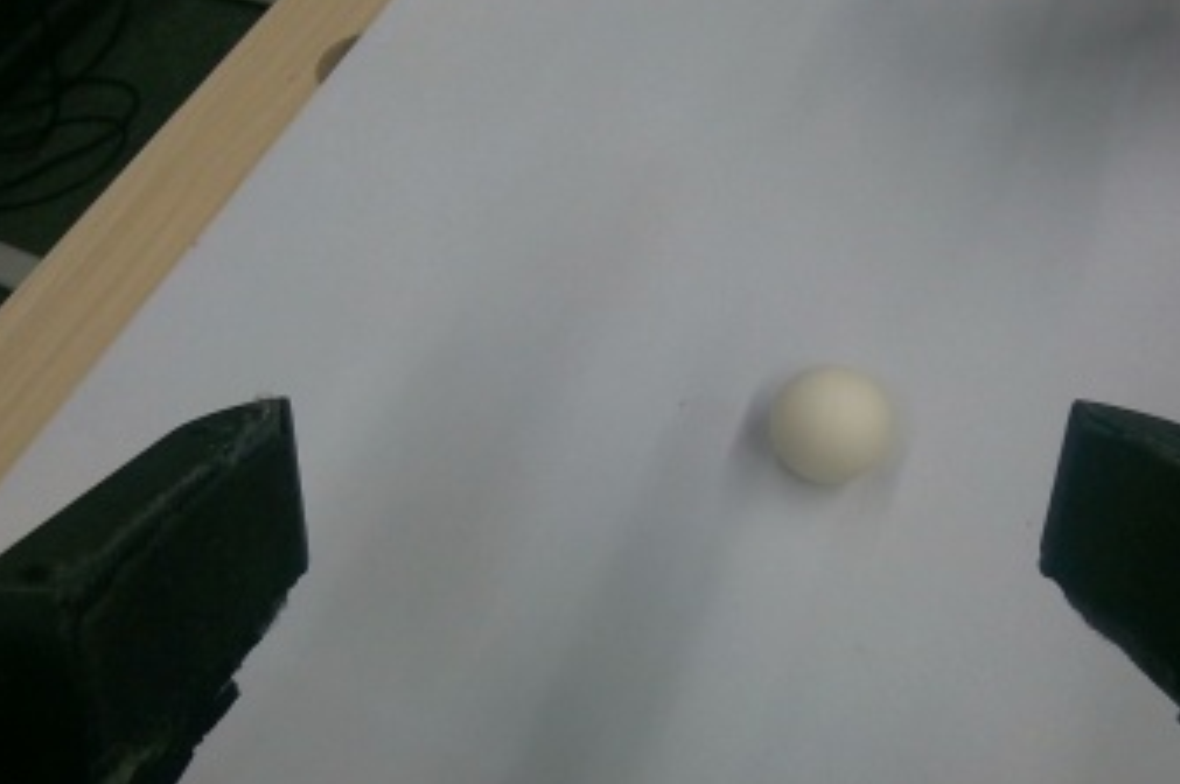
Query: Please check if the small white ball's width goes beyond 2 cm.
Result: yes
